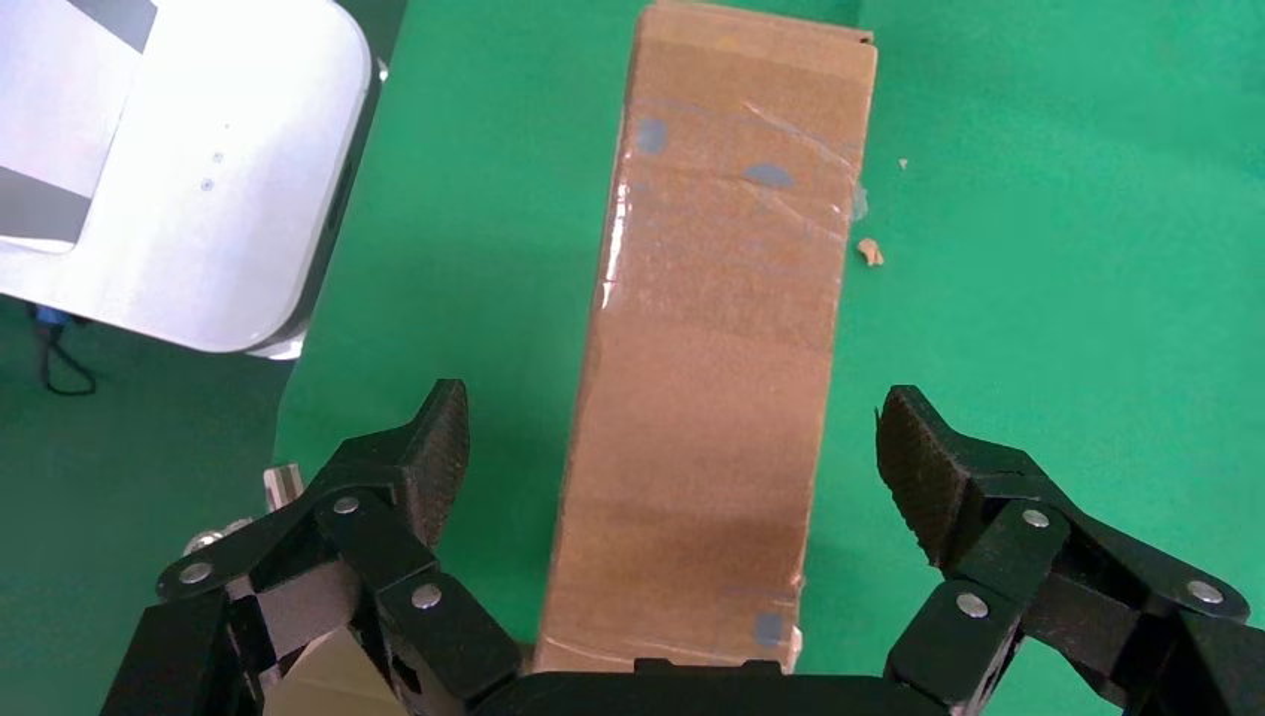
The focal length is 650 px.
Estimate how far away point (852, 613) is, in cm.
36.7
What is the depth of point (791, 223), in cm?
14.7
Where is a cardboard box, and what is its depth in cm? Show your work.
Location: (704, 381)
Edge pixels: (589, 332), (829, 370)
Size in the image = √((829 − 589)² + (370 − 332)²) = 243 px
Real size ≈ 5.5 cm
Depth = focal length × real size ÷ size in the image = 650 × 5.5 ÷ 243 = 14.7 cm
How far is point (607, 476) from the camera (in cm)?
14.6
